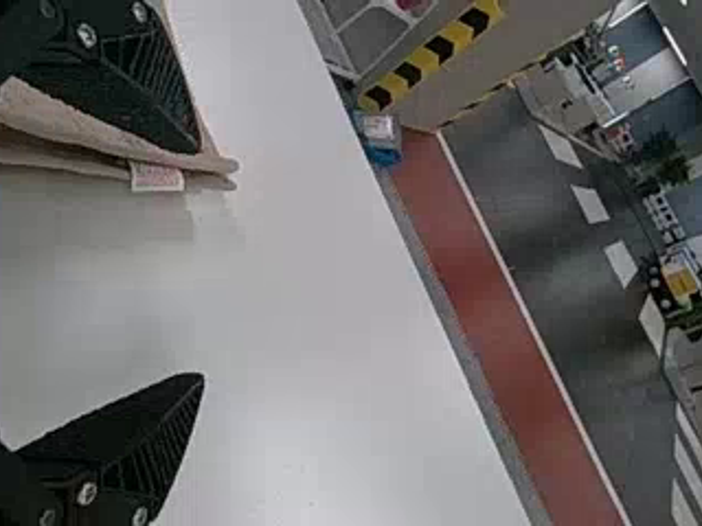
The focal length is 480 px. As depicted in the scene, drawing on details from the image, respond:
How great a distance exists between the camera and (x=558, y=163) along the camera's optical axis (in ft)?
20.33

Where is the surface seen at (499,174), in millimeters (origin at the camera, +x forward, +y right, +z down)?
(3860, 1228, -737)

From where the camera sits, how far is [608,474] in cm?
284.4

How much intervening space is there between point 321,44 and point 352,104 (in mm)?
308

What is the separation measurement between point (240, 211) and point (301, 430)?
5.94 inches

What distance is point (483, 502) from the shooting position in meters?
0.39

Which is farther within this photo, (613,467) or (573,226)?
(573,226)

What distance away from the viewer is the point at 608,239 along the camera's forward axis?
6645 millimetres

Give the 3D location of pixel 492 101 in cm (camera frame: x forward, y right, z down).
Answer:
(483.7, 147.3, -167.9)

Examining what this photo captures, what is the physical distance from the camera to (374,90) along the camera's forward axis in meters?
2.37

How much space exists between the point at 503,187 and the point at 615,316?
7.367 ft

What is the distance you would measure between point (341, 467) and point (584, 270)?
5.04 metres

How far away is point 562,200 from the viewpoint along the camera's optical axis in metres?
5.39

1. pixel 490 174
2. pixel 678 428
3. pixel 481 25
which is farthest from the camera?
pixel 678 428

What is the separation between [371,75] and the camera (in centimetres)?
233.7

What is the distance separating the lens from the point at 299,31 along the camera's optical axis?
516 millimetres

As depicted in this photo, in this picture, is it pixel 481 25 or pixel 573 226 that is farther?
pixel 573 226

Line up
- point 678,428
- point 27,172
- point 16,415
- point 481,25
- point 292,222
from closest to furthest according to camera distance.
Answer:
point 16,415 < point 27,172 < point 292,222 < point 481,25 < point 678,428

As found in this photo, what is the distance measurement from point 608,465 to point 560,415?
24.64 inches

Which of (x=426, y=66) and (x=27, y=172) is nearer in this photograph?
(x=27, y=172)

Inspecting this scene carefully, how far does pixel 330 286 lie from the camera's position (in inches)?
14.48

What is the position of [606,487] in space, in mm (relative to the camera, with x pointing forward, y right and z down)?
(2710, 1518, 1338)

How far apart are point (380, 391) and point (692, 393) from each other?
6.83 meters
